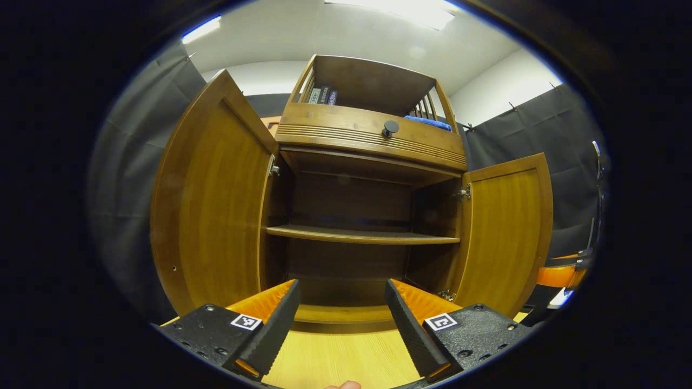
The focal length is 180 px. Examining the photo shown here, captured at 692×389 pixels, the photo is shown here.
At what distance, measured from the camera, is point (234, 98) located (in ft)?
0.503

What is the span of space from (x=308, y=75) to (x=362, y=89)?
0.276 m

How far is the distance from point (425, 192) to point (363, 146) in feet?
1.301

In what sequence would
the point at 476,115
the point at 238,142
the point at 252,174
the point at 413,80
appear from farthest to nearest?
the point at 476,115, the point at 413,80, the point at 252,174, the point at 238,142

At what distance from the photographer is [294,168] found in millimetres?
567

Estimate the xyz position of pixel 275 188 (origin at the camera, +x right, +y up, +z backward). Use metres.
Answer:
(-0.167, 0.026, -0.394)

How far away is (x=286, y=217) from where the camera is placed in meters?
0.574

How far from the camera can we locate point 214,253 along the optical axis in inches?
6.41

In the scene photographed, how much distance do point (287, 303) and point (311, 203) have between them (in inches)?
23.48

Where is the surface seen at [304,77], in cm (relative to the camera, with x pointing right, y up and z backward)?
(-13.8, 47.2, -45.0)

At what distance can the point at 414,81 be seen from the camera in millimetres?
577

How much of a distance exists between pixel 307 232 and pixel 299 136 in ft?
0.843

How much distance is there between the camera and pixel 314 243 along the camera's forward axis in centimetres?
68.4

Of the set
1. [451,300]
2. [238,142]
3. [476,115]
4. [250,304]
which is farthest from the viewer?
[476,115]

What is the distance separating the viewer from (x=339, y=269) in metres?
0.698

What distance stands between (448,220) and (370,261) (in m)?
0.399

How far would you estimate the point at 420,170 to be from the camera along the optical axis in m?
0.433

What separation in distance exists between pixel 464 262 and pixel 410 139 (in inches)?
16.05

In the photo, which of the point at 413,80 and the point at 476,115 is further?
the point at 476,115

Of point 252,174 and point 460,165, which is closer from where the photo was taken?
point 252,174

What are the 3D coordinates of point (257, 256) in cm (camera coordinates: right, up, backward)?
(-17.7, -13.6, -30.2)

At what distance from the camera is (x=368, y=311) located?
1.538ft

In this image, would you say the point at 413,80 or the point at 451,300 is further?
the point at 413,80
